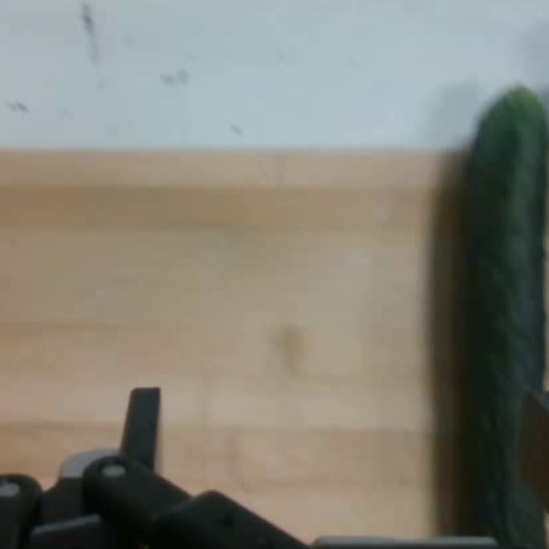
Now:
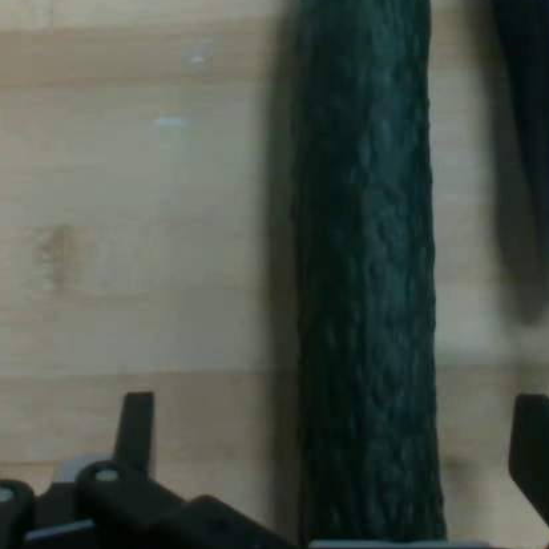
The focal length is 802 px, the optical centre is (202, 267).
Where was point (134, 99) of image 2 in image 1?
[337, 240]
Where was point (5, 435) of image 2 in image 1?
[259, 465]
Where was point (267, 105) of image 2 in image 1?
[429, 251]
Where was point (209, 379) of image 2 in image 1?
[392, 436]
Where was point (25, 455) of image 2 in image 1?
[273, 478]
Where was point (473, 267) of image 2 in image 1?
out of view
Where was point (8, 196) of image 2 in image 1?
[254, 303]
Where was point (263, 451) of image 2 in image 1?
[428, 485]
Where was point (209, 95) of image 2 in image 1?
[389, 240]
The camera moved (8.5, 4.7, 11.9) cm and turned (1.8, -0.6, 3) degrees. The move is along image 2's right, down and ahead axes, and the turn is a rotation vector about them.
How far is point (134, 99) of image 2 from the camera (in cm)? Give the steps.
Same point in image 1: (337, 240)
Lens distortion: small
Corrected for the turn = (337, 240) rotated by (-1.8, 0.6, -3) degrees = (345, 258)
Parallax in x = 345 - 134 = 211 px
Pixels from centre = 345 - 202 = 143 px
Depth = (focal length × move right - pixels from centre × move ahead) / parallax = (802 × 8.5 - 143 × 11.9) / 211 = (6817 - 1701.7) / 211 = 5115.3 / 211 = 24.2 cm
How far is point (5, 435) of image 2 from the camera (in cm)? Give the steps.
Same point in image 1: (259, 465)
Lens distortion: small
Corrected for the turn = (259, 465) rotated by (-1.8, 0.6, -3) degrees = (279, 489)
Parallax in x = 279 - 5 = 274 px
Pixels from centre = 279 - 202 = 77 px
Depth = (focal length × move right - pixels from centre × move ahead) / parallax = (802 × 8.5 - 77 × 11.9) / 274 = (6817 - 916.3) / 274 = 5900.7 / 274 = 21.5 cm
